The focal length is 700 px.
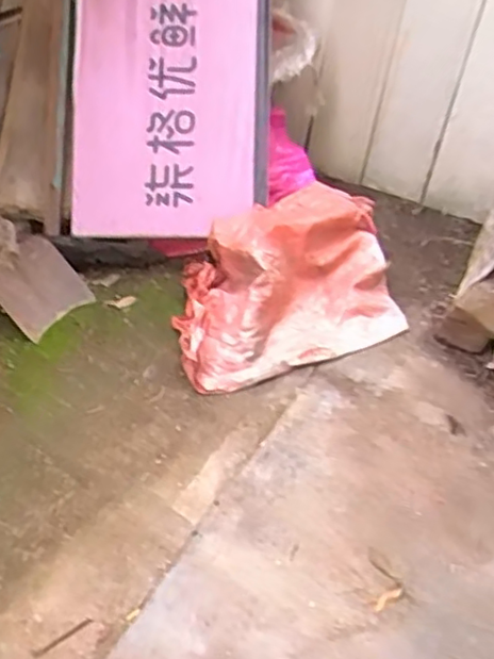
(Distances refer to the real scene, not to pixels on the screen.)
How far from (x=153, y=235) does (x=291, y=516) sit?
880 millimetres

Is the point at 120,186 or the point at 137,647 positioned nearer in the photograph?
the point at 137,647

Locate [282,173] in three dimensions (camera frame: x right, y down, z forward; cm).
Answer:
(10.1, -44.8, 202.9)

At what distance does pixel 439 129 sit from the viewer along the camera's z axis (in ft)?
6.87

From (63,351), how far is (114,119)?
0.64 meters

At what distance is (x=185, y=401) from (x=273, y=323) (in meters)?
0.31

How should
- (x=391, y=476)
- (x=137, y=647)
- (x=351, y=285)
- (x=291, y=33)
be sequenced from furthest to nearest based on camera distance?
(x=291, y=33), (x=351, y=285), (x=391, y=476), (x=137, y=647)

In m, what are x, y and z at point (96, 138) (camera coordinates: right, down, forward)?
(-0.393, -0.497, 1.825)

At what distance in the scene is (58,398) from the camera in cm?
150.8

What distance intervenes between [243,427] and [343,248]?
2.039 feet

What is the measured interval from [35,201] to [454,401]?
1180 millimetres

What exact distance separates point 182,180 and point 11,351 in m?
0.62

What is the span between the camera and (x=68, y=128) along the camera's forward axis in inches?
71.62

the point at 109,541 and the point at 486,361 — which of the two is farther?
the point at 486,361

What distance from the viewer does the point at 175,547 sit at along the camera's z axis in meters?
1.22

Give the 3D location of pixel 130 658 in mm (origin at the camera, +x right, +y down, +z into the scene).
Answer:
(-179, 506, 1060)

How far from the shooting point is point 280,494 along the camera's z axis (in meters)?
1.31

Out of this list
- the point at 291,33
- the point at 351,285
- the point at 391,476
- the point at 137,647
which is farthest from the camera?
the point at 291,33

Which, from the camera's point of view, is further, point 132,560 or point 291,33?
point 291,33

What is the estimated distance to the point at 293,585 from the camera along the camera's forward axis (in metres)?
1.16

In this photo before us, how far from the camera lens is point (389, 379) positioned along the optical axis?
1.59 m

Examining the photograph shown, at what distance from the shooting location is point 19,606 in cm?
114.1

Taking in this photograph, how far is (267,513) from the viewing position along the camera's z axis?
1.28 m
